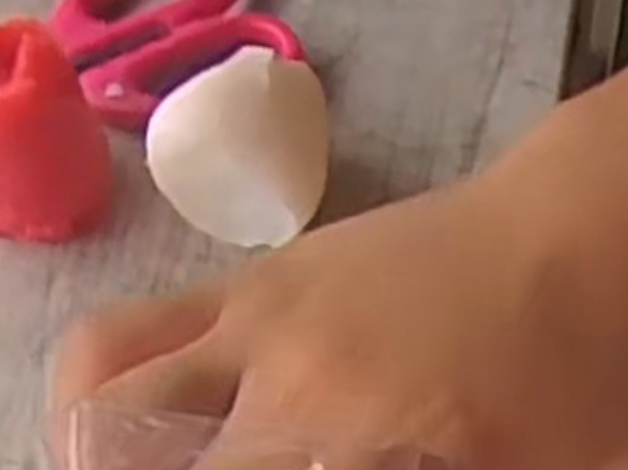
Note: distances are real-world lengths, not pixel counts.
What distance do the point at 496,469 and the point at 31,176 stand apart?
12.6 cm

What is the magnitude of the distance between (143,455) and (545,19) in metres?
0.186

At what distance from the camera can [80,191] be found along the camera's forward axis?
0.300m

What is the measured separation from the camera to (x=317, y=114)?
11.76 inches

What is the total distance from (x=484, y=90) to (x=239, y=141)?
0.270 feet

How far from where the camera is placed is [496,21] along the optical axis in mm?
355

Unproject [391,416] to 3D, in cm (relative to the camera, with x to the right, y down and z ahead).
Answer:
(1.2, 2.9, 21.5)

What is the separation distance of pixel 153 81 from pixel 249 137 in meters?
0.062

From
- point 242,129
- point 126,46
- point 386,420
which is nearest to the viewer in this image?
point 386,420

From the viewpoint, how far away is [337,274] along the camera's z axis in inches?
9.60

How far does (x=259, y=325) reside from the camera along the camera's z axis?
23.7 centimetres

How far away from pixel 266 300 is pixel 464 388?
4.2 centimetres

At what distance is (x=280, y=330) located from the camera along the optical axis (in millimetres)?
234

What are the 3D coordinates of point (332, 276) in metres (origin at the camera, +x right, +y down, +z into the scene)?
(0.003, 0.007, 0.243)

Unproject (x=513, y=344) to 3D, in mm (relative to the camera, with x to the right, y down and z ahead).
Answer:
(35, 19, 233)

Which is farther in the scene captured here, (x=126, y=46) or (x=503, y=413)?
(x=126, y=46)

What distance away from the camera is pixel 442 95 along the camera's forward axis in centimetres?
33.6

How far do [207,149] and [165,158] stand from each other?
0.011 meters

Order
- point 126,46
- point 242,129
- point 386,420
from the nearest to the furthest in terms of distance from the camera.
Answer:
point 386,420, point 242,129, point 126,46

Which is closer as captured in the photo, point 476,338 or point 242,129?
point 476,338

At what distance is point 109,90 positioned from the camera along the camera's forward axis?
32.8 cm

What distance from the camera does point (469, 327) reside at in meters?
0.233
